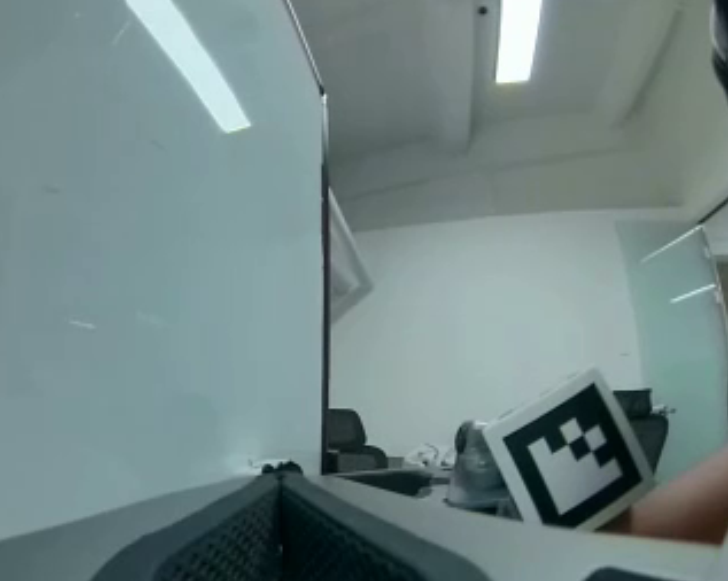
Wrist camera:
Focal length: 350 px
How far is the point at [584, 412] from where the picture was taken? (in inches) Approx. 5.8in
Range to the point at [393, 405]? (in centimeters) Approx. 253.9cm
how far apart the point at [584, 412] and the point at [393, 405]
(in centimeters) Approx. 252.5cm
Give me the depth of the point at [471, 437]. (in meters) Approx. 0.202m
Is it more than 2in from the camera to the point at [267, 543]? Yep
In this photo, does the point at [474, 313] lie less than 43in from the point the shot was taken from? Nope
